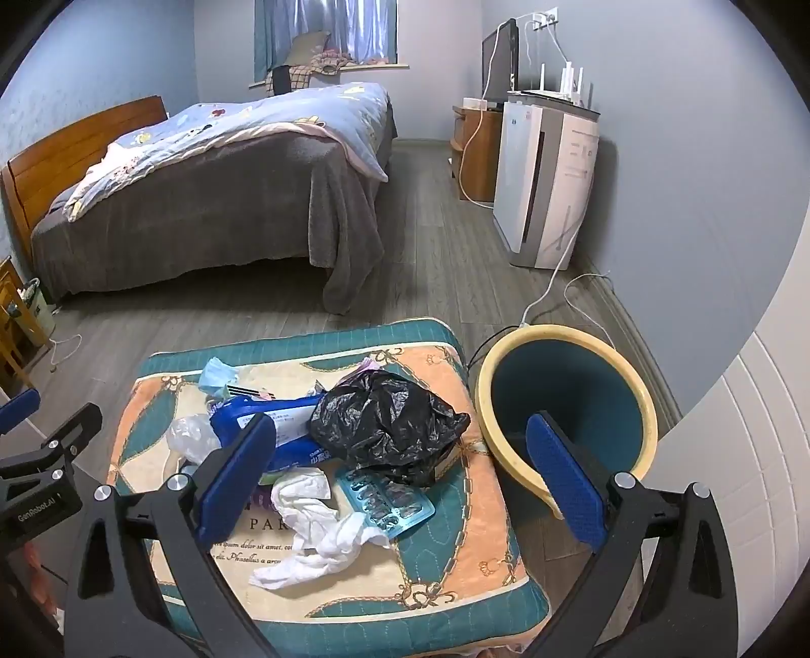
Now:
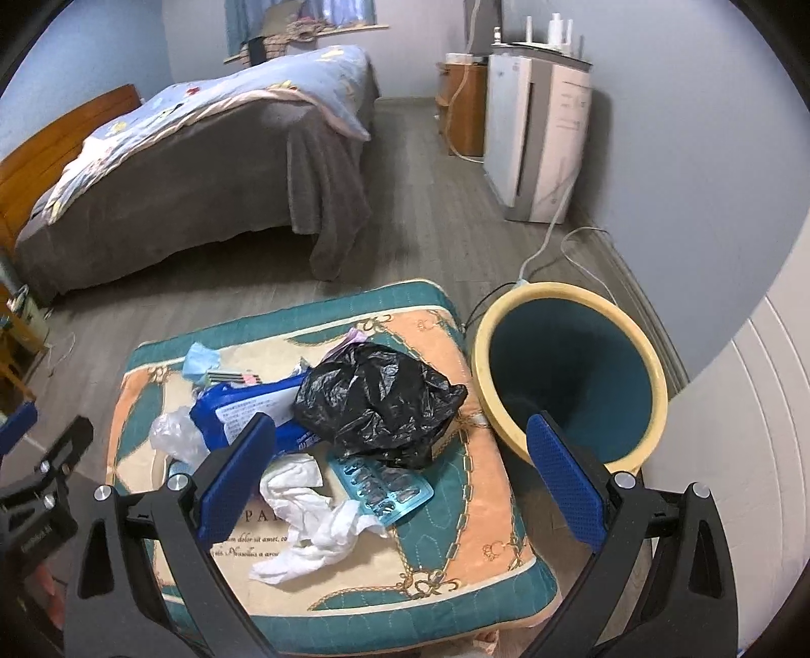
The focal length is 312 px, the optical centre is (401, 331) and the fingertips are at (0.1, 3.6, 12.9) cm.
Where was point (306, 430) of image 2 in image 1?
[318, 446]
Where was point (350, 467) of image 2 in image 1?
[357, 484]
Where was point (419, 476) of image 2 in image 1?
[422, 494]
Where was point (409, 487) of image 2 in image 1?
[412, 504]
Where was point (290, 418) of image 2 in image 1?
[304, 434]
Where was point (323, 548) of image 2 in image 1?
[327, 556]
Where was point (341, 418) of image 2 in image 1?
[353, 436]
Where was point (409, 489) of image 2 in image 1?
[412, 506]
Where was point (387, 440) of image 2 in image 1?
[396, 458]
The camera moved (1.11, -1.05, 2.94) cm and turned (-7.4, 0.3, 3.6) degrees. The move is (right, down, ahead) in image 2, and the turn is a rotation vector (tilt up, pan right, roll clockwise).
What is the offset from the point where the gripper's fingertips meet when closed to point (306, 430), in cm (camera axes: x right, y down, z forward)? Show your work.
Same point in image 1: (318, 446)
Lens distortion: too large to triangulate
Depth by eye: about 26.6 cm
Right of the camera: about -8.7 cm
Down from the camera: about 9.1 cm
Offset = (right, down, depth) - fingertips = (-8.7, 9.1, 26.6) - (0.1, 3.6, 12.9) = (-8.8, 5.5, 13.7) cm
Would closing now pinch that exact spot? no
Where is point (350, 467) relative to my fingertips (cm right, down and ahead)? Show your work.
Same point in image 1: (357, 484)
Lens distortion: too large to triangulate
Depth by eye: about 27.3 cm
Right of the camera: about -4.8 cm
Down from the camera: about 12.9 cm
Offset = (right, down, depth) - fingertips = (-4.8, 12.9, 27.3) - (0.1, 3.6, 12.9) = (-4.9, 9.3, 14.4) cm
Would closing now pinch that exact spot? no
